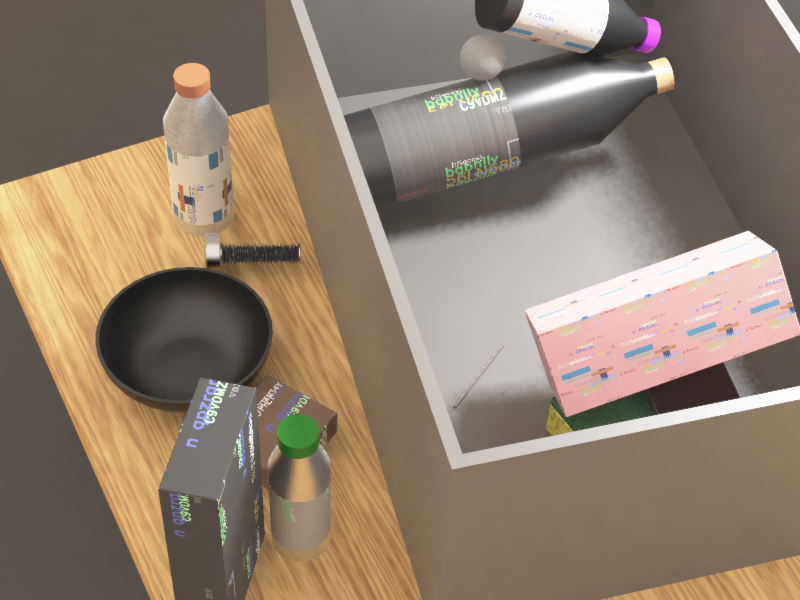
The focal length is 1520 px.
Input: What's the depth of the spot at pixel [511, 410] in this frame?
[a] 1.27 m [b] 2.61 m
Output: a
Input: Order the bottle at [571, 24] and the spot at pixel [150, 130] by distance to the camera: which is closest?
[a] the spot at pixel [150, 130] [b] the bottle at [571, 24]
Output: b
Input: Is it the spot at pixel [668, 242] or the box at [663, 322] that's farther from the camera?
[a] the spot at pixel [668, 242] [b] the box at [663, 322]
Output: a
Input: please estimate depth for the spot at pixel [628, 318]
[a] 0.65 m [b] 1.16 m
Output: b
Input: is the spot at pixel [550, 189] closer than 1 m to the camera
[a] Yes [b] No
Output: b
